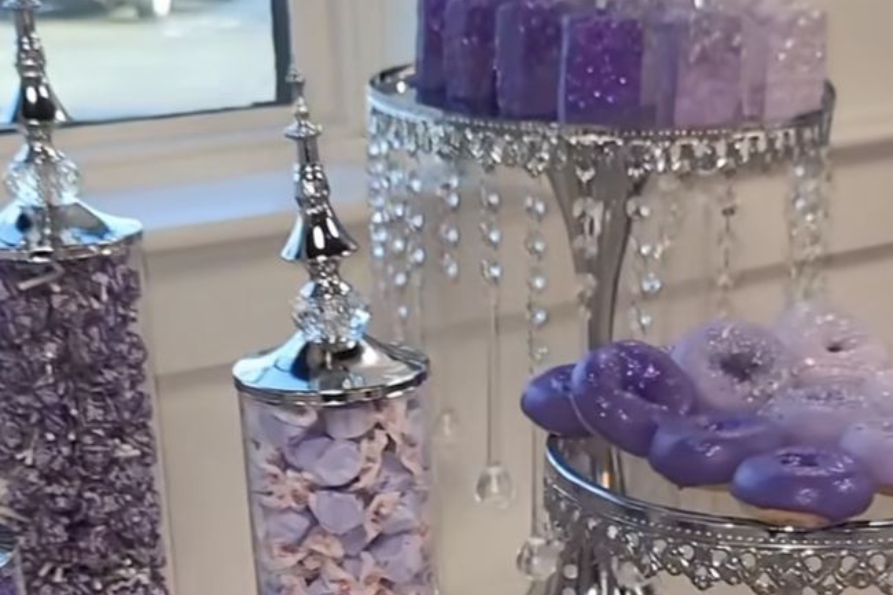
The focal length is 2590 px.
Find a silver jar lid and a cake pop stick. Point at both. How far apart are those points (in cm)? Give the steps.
Silver jar lid: at (324, 305), depth ≈ 103.5 cm
Cake pop stick: at (599, 32), depth ≈ 113.0 cm
Gap in the image plane ≈ 17.1 cm
Depth gap = 113.0 − 103.5 = 9.5 cm
Straight-line distance = √(gap in the image plane² + depth gap²) = √(17.1² + 9.5²) = 19.6 cm
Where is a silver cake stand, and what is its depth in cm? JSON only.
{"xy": [598, 259], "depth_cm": 122.7}
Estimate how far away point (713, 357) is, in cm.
104.4
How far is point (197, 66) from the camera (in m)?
1.387
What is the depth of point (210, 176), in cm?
137.3
